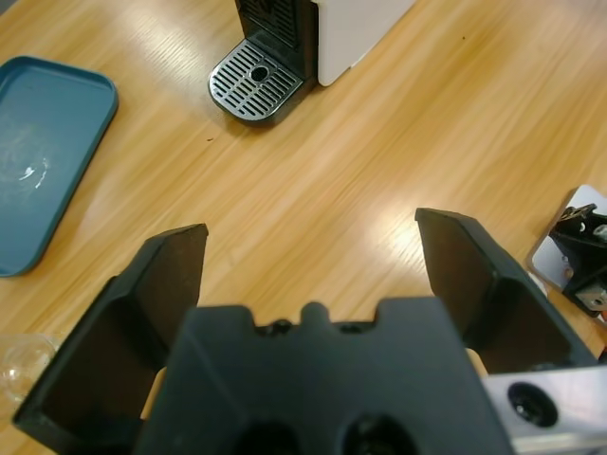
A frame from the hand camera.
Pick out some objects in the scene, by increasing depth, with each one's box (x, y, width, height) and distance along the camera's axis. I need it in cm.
clear glass cup: [0, 334, 59, 86]; 26.2 cm
black coffee machine: [209, 0, 110, 126]; 29.1 cm
blue tray: [0, 57, 118, 220]; 31.0 cm

